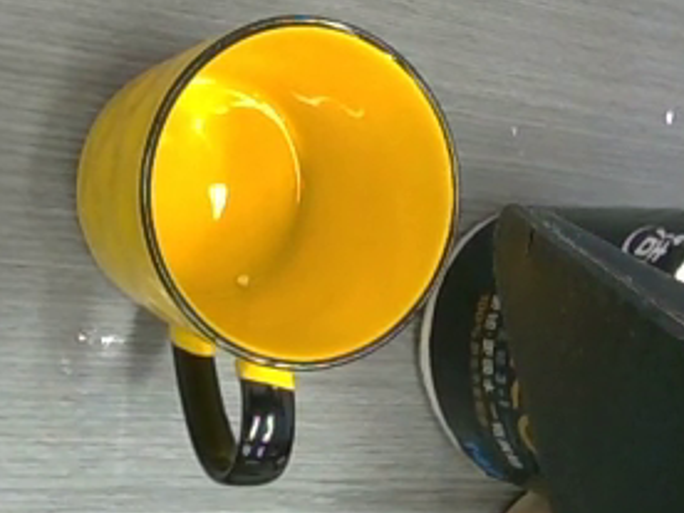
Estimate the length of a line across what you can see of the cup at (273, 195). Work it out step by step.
Actual size ≈ 8.7 cm
Edges: (196, 47), (356, 355)
Size in the image = √((356 − 196)² + (355 − 47)²) = 347 px
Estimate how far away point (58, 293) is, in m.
0.301
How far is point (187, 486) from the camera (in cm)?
31.4
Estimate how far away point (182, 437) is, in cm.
31.4
